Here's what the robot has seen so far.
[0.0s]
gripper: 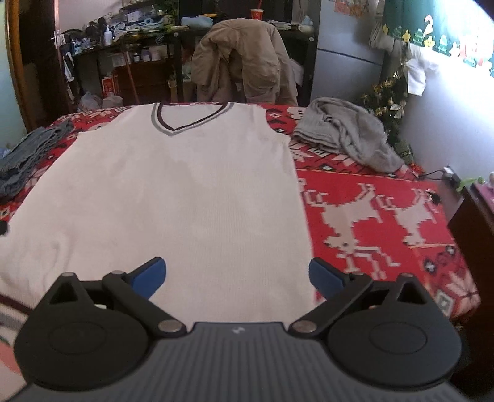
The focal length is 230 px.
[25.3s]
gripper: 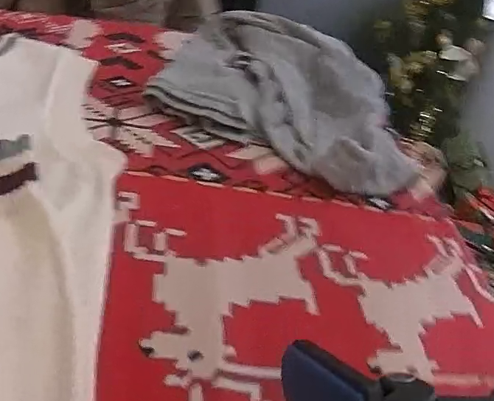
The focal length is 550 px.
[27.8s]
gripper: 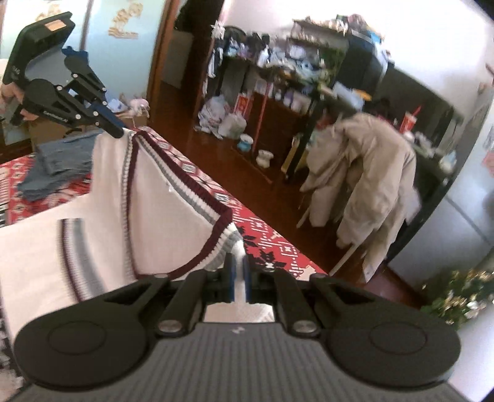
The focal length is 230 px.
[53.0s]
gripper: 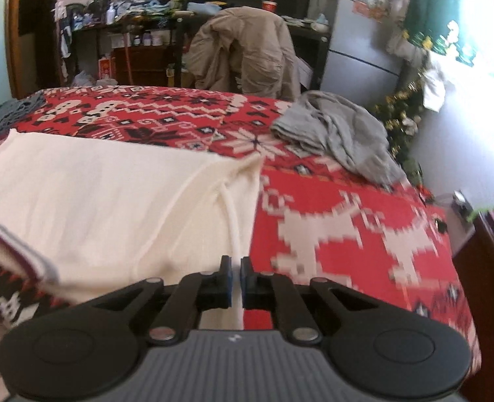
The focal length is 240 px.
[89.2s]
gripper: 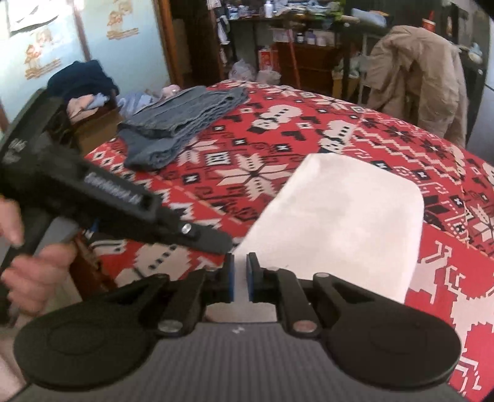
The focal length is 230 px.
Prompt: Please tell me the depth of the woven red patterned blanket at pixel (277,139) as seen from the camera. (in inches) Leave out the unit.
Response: 14.0

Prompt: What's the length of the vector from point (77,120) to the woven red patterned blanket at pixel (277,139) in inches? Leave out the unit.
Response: 47.4

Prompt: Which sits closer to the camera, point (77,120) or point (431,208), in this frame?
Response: point (431,208)

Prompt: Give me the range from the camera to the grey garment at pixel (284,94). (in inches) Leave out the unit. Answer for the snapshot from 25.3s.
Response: 17.1

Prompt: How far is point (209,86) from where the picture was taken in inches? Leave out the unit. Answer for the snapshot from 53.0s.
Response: 43.9

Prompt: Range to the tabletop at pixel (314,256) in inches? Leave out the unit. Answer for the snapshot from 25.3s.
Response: 12.4

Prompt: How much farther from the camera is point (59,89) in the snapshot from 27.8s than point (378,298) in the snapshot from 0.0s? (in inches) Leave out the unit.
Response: 4.7

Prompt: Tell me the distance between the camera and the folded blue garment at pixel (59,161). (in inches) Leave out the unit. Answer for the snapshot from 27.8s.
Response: 15.8

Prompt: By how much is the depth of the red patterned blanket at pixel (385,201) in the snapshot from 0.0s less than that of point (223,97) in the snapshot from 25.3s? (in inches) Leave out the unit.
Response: 5.1

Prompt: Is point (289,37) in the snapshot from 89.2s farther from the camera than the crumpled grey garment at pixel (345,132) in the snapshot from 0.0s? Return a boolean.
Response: true

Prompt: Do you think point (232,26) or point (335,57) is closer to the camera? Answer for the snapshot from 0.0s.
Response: point (232,26)

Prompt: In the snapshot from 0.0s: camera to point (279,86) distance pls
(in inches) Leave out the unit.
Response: 40.5

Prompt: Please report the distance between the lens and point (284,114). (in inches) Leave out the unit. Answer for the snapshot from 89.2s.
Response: 16.5

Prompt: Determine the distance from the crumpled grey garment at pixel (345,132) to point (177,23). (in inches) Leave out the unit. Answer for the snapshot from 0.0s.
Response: 63.3

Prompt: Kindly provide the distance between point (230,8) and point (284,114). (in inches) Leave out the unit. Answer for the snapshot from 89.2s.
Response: 81.5

